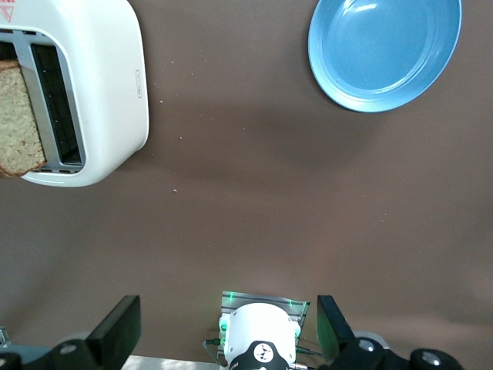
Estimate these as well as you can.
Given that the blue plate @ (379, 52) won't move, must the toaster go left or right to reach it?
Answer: right
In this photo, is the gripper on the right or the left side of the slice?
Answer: right
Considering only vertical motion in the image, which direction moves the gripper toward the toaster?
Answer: up
